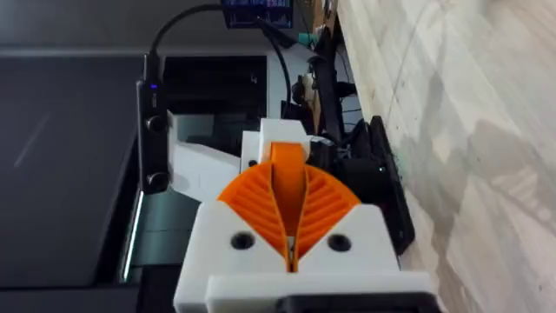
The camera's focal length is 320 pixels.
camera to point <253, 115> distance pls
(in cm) The depth is 224.6 cm.
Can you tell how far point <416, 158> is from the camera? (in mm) Maybe 356 mm.
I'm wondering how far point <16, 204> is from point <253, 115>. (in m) It's about 1.444 m.
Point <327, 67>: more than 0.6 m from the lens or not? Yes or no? yes
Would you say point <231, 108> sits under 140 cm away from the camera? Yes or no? no
